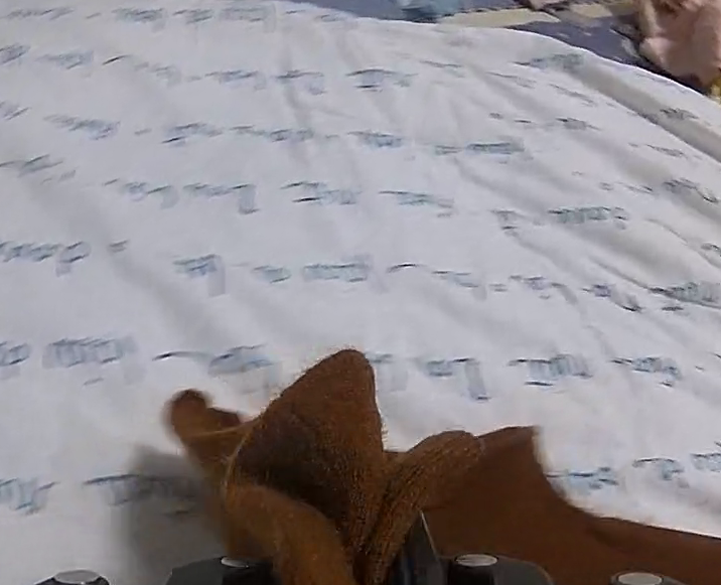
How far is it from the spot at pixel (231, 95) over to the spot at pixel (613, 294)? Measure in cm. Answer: Straight line: 27.7 cm.
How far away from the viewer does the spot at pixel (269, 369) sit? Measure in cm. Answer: Roughly 32.1 cm.
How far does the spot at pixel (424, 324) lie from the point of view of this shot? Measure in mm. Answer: I'd estimate 369 mm.
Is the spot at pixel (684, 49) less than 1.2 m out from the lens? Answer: Yes.
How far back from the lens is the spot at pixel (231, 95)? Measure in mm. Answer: It's 488 mm away.
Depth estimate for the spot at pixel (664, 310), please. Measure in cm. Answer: 42.8 cm from the camera.
